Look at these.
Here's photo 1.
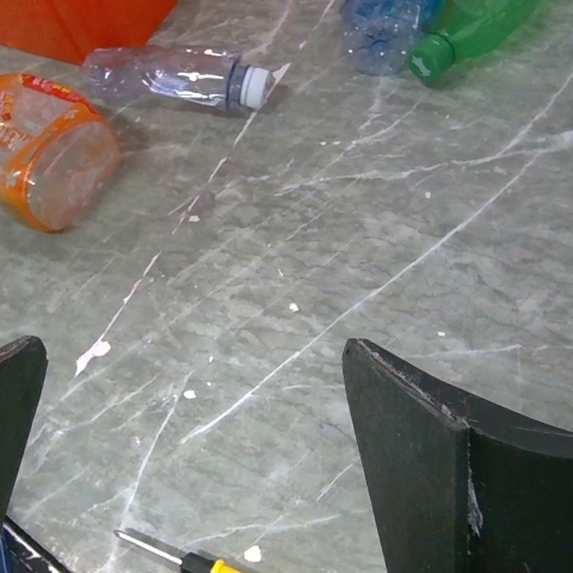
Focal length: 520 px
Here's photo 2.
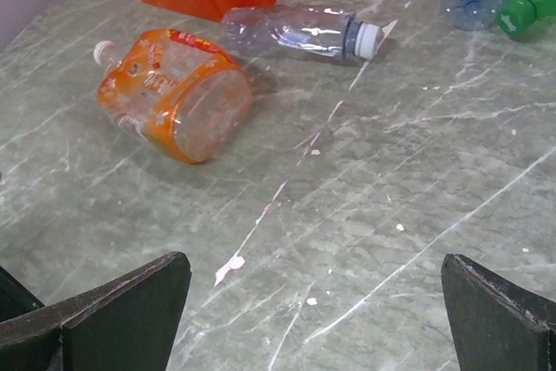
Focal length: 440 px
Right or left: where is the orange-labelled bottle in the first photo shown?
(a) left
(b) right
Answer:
(a)
